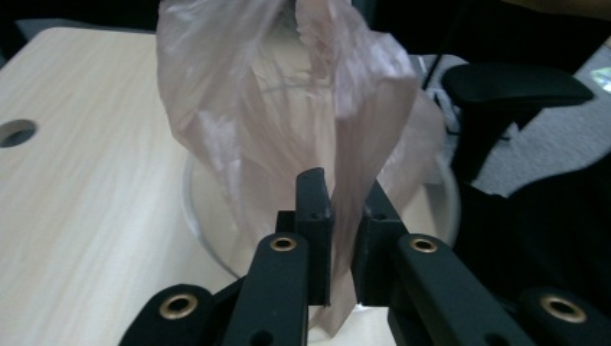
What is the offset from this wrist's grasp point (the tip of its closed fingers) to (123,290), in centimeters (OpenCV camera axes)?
(-17.9, 10.1, 17.4)

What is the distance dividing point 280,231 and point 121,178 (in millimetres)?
339

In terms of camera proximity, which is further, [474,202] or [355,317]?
[474,202]

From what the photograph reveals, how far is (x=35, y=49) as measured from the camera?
1.622 ft

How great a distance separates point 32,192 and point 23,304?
12.7cm

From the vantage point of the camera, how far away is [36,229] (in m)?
0.32

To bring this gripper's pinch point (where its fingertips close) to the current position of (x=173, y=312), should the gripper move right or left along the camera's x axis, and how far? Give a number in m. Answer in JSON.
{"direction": "left", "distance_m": 0.033}

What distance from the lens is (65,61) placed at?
19.06 inches

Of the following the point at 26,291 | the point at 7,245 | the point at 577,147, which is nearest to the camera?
the point at 26,291

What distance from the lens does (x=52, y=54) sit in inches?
19.35

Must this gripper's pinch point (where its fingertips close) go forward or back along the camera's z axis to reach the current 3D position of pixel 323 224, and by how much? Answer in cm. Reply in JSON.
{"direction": "back", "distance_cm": 3.2}

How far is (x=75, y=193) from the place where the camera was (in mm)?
344

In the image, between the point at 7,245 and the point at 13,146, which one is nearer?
the point at 7,245

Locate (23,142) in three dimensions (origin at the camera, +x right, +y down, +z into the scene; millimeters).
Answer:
(-347, -38, 382)

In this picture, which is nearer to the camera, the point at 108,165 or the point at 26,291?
the point at 26,291

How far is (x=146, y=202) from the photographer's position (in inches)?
13.60

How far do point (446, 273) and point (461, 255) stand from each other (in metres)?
0.44

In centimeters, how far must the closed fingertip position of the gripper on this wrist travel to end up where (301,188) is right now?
1.4

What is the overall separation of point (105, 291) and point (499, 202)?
0.53m

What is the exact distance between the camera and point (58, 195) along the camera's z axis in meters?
0.34

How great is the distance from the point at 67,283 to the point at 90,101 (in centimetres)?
26.2

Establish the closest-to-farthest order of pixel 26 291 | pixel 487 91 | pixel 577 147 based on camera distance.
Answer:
pixel 26 291
pixel 487 91
pixel 577 147

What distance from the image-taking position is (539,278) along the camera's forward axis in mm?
344

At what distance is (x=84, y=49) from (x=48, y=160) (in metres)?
0.24

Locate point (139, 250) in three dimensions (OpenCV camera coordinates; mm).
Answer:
(-167, 77, 312)

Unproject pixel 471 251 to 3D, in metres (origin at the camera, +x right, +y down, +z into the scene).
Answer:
(0.238, 0.112, 0.445)

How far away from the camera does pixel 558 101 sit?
1.636 ft
